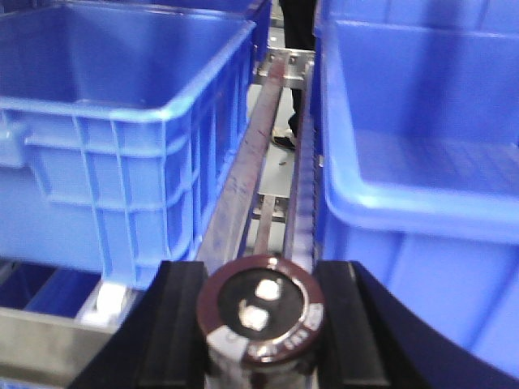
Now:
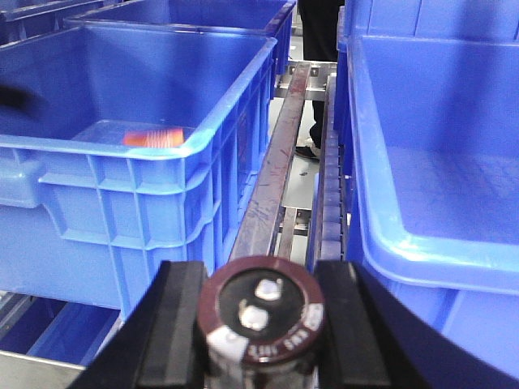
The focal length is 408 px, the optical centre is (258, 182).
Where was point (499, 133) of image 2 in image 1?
[463, 118]
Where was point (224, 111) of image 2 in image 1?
[203, 83]
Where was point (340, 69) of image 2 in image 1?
[316, 54]
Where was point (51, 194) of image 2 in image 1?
[37, 156]
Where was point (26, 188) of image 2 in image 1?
[12, 149]
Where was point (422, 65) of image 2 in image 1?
[393, 51]
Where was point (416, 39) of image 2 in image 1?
[387, 26]
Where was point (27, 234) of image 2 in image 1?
[11, 197]
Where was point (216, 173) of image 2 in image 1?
[195, 143]
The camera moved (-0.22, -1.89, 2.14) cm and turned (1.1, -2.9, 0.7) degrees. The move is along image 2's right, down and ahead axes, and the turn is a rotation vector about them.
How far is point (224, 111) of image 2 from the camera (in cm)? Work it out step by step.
Same point in image 1: (203, 83)
Lens distortion: small
Corrected for the turn = (203, 83) rotated by (-1.1, 2.9, -0.7) degrees = (223, 92)
Disparity in y = 92 − 111 = -19 px
Pixels from centre = 92 − 182 = -90 px
Depth = (focal length × move down − pixels from centre × move ahead) ÷ disparity = (408 × (-1.89) − (-90) × 2.14) ÷ (-19) = (-771.12 − (-192.6)) ÷ (-19) = -578.52 ÷ (-19) = 30.4 cm
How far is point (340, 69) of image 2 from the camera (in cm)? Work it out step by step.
Same point in image 1: (316, 54)
Lens distortion: small
Corrected for the turn = (316, 54) rotated by (-1.1, 2.9, -0.7) degrees = (335, 61)
Disparity in y = 61 − 69 = -8 px, too small to triangulate
Estimated depth ≈ 64.8 cm
